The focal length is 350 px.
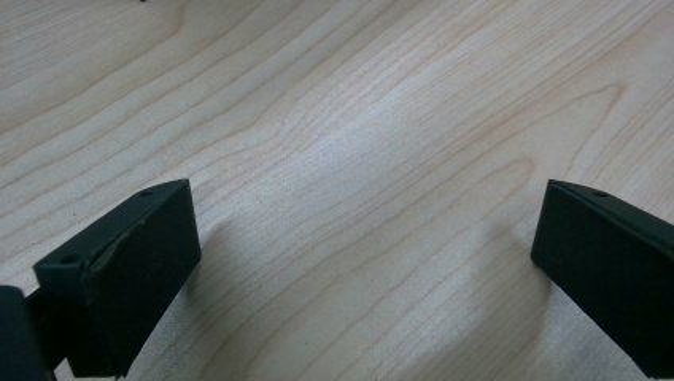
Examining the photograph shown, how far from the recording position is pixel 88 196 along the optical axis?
0.11 metres

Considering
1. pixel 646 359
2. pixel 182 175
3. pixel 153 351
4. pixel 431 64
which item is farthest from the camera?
pixel 431 64

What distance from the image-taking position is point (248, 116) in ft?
0.41

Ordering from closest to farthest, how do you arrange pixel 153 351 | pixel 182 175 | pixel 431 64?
pixel 153 351, pixel 182 175, pixel 431 64

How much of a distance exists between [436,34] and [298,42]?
0.06m

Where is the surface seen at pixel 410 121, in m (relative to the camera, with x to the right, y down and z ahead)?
(0.027, -0.025, 0.125)

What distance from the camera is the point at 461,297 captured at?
9.9 cm

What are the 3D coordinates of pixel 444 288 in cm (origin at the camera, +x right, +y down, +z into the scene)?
(3.1, 2.8, 10.0)

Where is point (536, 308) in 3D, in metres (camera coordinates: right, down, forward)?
(0.057, 0.034, 0.097)

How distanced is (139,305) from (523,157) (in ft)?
0.40

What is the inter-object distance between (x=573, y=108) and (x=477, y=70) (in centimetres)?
3.8

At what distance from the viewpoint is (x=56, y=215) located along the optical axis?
0.11 m

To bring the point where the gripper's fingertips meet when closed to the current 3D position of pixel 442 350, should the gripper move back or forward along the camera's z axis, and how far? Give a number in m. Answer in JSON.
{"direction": "back", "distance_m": 0.019}

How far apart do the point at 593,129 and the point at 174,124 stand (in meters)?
0.15

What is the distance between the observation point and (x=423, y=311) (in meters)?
0.10

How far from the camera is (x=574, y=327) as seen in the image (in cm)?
9.5

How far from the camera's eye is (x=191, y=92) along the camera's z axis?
0.428 feet

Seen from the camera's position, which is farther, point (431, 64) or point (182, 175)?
point (431, 64)

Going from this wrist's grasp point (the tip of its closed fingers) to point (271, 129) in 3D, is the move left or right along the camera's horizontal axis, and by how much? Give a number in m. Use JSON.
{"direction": "left", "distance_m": 0.033}

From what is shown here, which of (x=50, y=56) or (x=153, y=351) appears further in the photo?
(x=50, y=56)

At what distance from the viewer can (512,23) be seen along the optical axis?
5.84 inches

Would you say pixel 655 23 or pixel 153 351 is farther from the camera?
pixel 655 23

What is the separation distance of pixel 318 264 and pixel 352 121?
53 mm

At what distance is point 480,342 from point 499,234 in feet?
0.11

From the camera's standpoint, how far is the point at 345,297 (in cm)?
9.9

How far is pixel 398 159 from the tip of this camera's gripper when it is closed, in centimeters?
1.8

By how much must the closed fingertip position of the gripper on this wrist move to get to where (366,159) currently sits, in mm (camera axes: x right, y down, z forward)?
(0, -13, 6)
